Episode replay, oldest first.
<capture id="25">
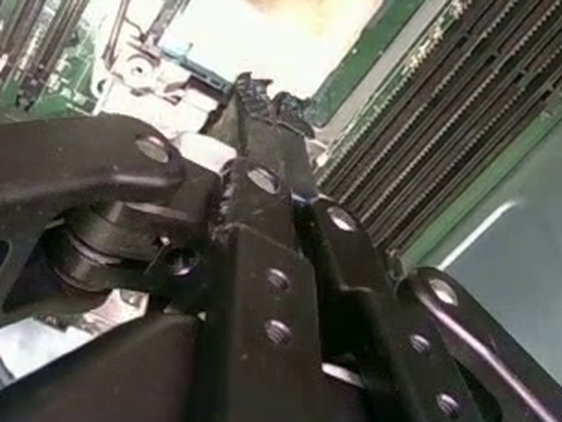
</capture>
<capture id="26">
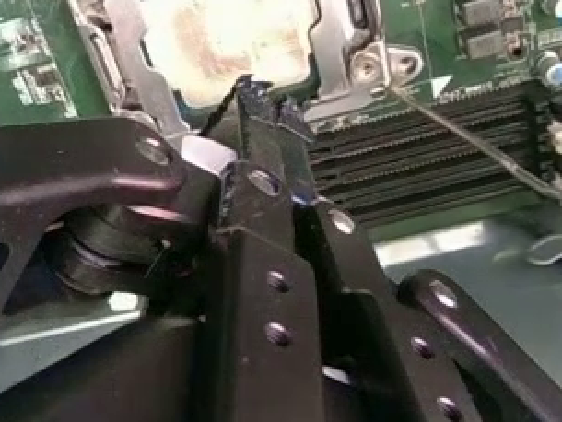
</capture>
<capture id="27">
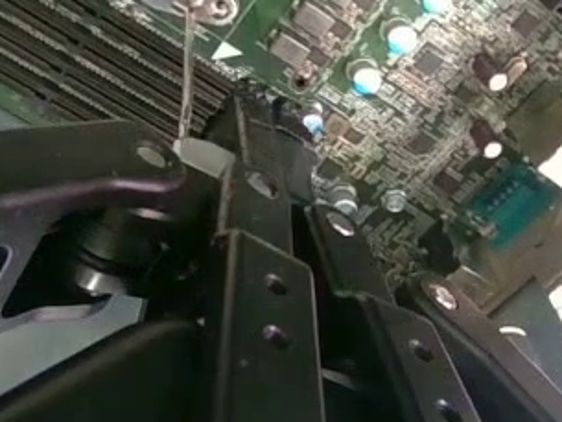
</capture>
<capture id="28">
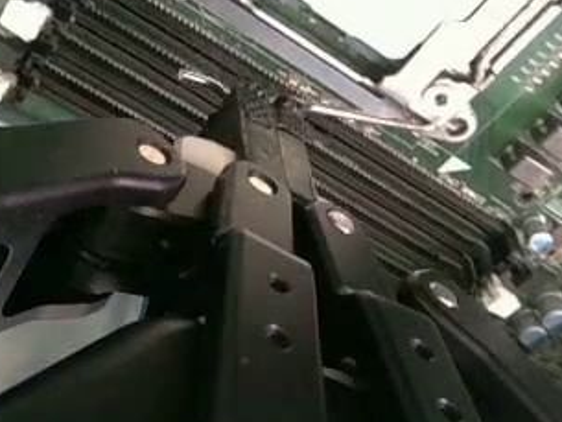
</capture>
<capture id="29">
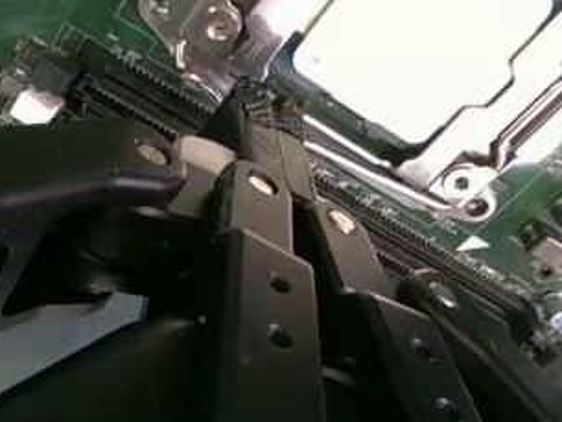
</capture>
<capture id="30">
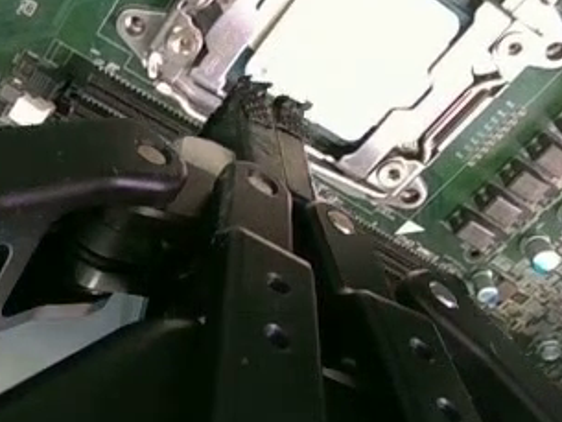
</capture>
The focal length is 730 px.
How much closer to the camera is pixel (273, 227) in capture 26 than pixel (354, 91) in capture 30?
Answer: 7.8 cm
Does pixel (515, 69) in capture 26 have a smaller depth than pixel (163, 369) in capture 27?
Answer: no
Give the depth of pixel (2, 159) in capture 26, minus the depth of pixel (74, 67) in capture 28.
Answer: -8.7 cm
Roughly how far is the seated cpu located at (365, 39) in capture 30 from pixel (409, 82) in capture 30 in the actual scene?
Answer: 1.8 cm
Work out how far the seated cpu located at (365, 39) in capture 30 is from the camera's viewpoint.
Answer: 18.2 cm
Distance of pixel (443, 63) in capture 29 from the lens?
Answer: 15.9 cm
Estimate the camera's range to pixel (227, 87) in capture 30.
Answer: 19.0 cm
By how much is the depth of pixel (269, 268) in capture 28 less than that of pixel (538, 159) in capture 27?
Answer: 10.9 cm
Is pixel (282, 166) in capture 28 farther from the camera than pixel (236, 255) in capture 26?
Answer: yes
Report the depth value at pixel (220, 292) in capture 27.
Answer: 8.7 cm
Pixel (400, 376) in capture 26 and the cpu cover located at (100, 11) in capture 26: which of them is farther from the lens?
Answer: the cpu cover located at (100, 11) in capture 26
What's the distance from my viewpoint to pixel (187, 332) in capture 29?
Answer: 8.6 cm
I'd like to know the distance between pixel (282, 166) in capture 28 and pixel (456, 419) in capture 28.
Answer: 5.9 cm
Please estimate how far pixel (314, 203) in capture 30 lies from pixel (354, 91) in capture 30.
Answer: 6.9 cm
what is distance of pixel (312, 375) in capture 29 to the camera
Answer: 8.1 cm
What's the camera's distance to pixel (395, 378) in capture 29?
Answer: 8.9 cm
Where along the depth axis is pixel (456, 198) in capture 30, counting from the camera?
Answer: 22.2 cm
